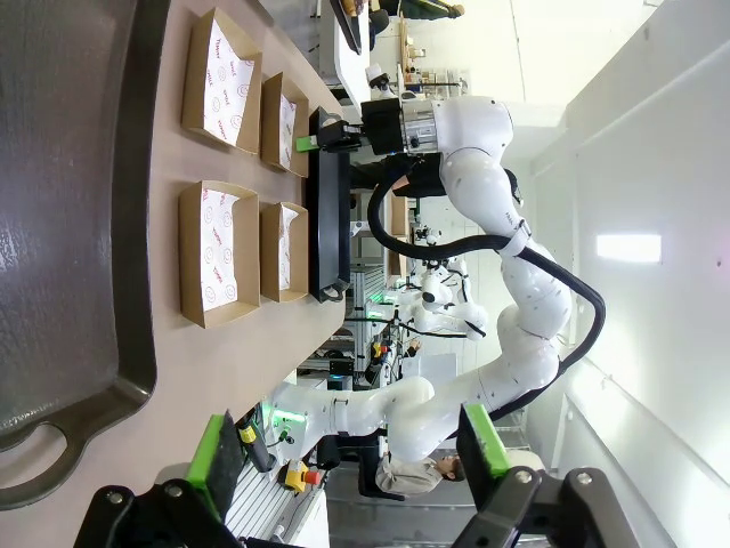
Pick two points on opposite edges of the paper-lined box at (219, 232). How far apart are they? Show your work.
True size: about 15.9 cm
Edges: (219, 182), (219, 324)
Apparent size = 324 - 182 = 142 px
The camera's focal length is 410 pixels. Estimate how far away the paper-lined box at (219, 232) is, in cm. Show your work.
Depth = focal length * true size / apparent size = 410 * 15.9 / 142 = 45.9 cm
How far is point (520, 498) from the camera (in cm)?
8.1
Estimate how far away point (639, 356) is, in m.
2.563
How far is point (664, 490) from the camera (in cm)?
190.3
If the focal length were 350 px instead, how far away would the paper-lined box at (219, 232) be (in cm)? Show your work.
Depth = focal length * true size / apparent size = 350 * 15.9 / 142 = 39.2 cm
